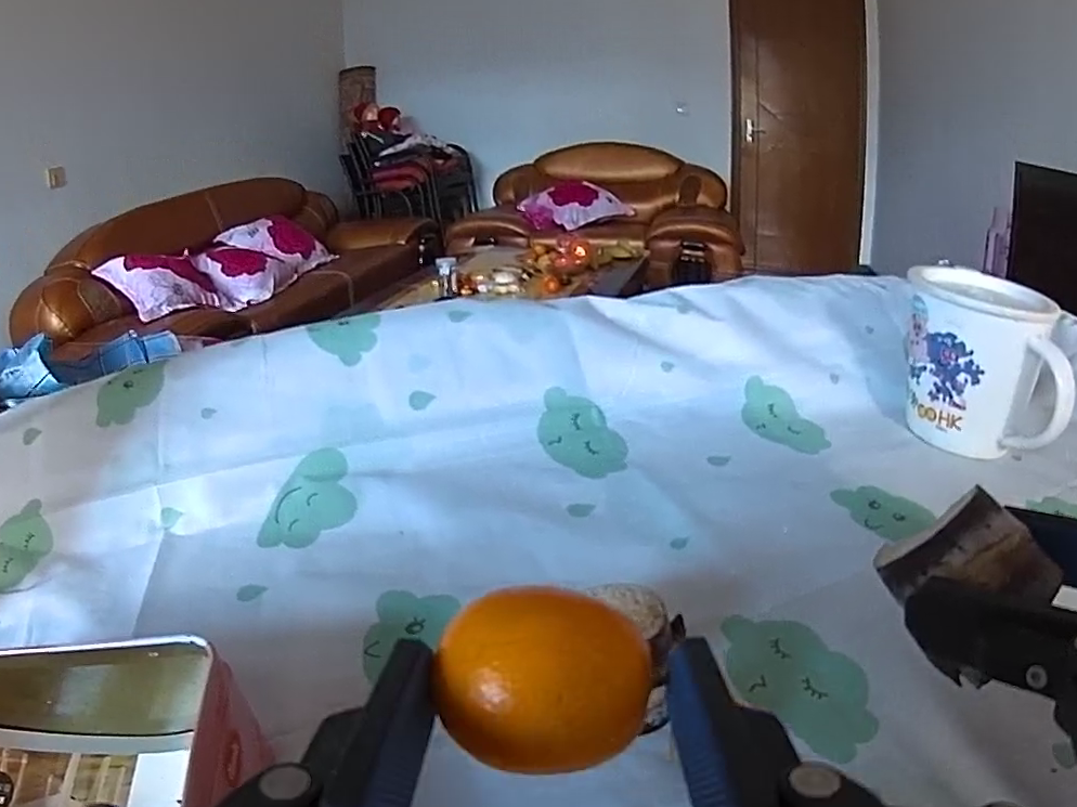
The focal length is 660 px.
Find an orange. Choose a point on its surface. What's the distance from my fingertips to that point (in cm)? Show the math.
Where the fingertips would meet: pixel (549, 661), depth ≈ 13.1 cm
Orange: pixel (543, 680), depth ≈ 10.4 cm
Ahead = object depth − fingertip depth = 10.4 − 13.1 = -2.7 cm
Right of the fingertips ≈ -0.1 cm
Down from the fingertips ≈ -0.4 cm
Total distance = √(ahead² + right² + down²) = √((-2.7)² + (-0.1)² + (-0.4)²) = 2.7 cm
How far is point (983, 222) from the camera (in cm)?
224.1
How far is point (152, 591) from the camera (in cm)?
25.0
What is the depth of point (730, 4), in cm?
317.1
